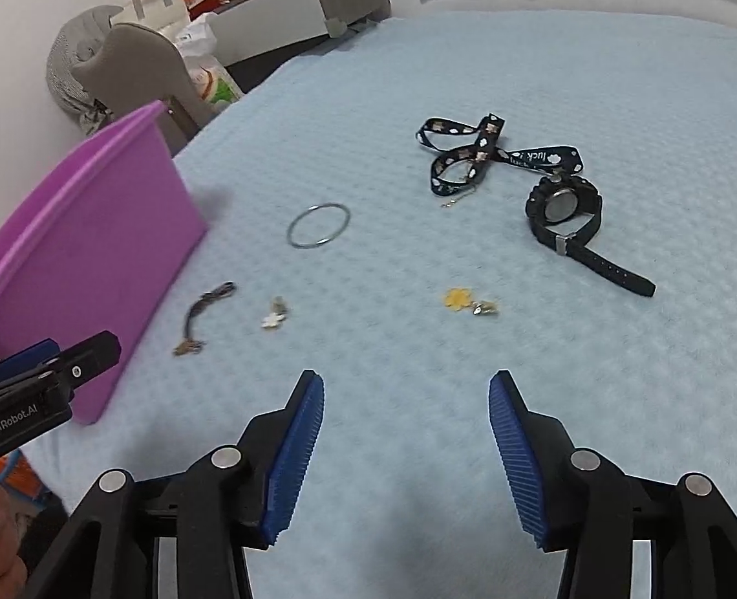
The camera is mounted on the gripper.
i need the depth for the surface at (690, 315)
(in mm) 221
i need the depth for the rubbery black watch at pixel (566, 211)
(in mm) 312
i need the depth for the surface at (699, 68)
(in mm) 454
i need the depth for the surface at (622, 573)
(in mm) 42
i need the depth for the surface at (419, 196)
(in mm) 400
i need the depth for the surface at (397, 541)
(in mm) 200
